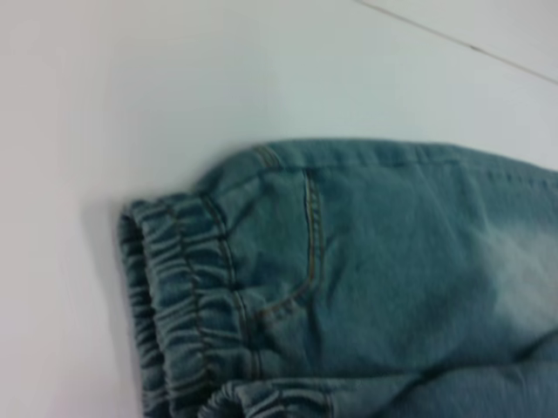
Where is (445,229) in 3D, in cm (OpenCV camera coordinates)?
(12.1, 1.2, 37.3)

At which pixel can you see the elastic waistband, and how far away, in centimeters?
(174, 295), 22.9 centimeters

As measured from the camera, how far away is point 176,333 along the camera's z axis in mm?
224

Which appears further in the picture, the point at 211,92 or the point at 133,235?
the point at 211,92

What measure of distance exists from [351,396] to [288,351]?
37 mm

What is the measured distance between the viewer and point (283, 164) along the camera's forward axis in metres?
0.302

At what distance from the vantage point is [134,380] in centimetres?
21.8

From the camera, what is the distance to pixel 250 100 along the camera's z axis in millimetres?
316

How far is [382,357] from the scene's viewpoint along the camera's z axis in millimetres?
288

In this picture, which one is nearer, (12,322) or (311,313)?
(12,322)

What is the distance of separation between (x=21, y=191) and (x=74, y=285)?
0.045 m

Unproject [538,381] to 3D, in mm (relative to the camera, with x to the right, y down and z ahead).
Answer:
(156, 101, 316)

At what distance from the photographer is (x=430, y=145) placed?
404 millimetres

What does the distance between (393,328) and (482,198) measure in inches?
6.56

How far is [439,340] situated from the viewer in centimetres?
31.9

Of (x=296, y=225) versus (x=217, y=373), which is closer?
(x=217, y=373)

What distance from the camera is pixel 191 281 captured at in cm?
23.6

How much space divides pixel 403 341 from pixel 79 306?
0.178 meters
